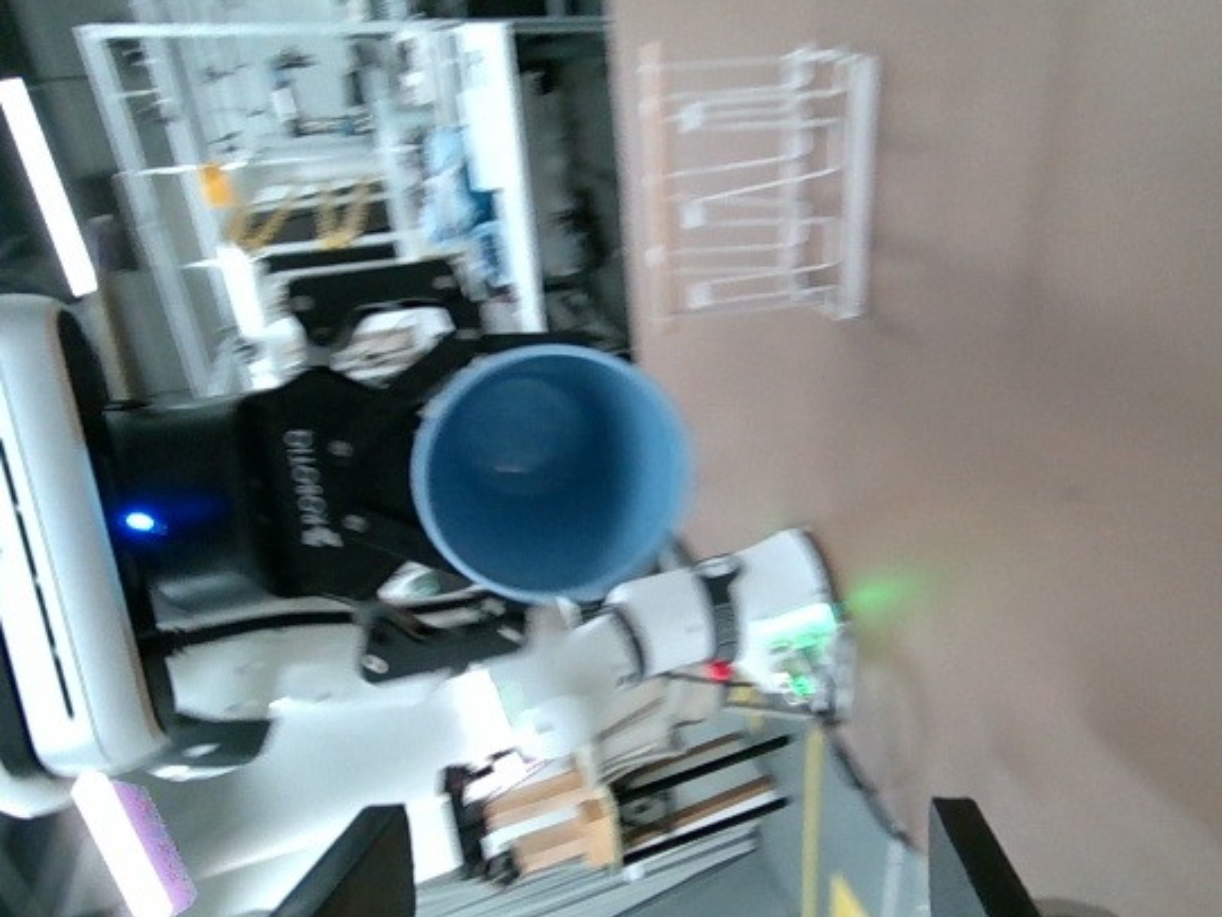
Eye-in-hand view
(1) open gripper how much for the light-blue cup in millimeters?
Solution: Around 71 mm across.
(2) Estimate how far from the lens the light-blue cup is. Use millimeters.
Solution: About 258 mm from the camera.
